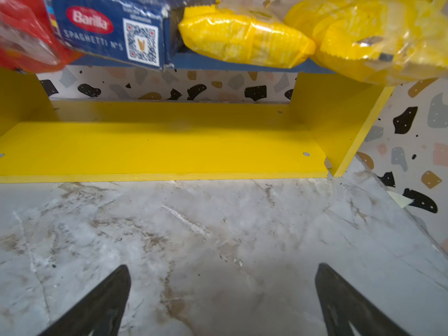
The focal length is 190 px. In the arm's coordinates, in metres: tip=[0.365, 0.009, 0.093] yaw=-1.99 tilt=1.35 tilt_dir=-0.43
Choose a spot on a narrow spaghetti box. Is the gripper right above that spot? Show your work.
Narrow spaghetti box: at (110, 28)
Going straight down, the gripper lands at: (215, 322)
Error right in the image ≈ -0.068 m
Error up in the image ≈ 0.091 m
Image right, in the arm's axes = (cos(yaw), sin(yaw)) = (cos(-1.99), sin(-1.99)) = (-0.407, -0.913)
Image up, in the arm's axes = (-sin(yaw), cos(yaw)) = (0.913, -0.407)
Move = error right × image right + error up × image up = -0.068 × (-0.407, -0.913) + 0.091 × (0.913, -0.407) = (0.111, 0.025) m
New position = tip + move = (0.365, 0.009) + (0.111, 0.025) = (0.476, 0.034) m
Length of the move = √(0.111² + 0.025²) = 0.114 m
Lined up (within 0.02 m)? 0.114 ≥ 0.02, so no
